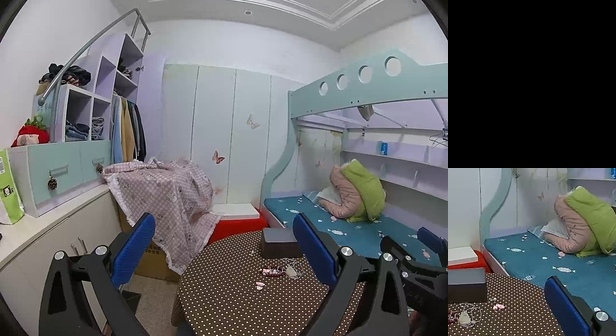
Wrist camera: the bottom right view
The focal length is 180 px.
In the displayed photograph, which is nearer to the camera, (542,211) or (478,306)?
(478,306)

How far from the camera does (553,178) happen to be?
6.720 ft

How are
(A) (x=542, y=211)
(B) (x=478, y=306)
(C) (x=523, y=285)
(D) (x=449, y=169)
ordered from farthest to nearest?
(A) (x=542, y=211)
(D) (x=449, y=169)
(C) (x=523, y=285)
(B) (x=478, y=306)

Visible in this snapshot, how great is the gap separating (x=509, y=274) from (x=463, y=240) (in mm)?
754

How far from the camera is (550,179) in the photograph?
203.1 cm

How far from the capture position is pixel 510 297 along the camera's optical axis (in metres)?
0.544

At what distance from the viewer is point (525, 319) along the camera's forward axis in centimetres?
45.6

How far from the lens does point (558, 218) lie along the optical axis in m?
1.741

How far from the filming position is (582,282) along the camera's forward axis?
1.159m

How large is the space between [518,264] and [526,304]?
2.854 feet

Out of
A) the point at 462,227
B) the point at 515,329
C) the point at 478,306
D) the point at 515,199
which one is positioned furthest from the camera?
the point at 515,199

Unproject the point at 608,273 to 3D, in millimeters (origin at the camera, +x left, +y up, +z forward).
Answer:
(-569, -164, 1262)

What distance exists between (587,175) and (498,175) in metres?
1.012

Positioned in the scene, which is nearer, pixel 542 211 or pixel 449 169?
pixel 449 169

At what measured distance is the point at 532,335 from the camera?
40.3cm

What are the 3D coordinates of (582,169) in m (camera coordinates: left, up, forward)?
(-0.649, 0.907, 1.963)

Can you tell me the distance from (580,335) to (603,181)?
192.7 cm

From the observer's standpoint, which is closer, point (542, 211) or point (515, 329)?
point (515, 329)

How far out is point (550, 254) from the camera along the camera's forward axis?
1.576m

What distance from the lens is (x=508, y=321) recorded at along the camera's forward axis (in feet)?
1.460

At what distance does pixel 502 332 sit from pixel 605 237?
4.183 feet

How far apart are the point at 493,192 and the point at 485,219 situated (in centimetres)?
28.5

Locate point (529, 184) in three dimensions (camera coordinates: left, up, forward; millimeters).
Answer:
(-2, 730, 1915)
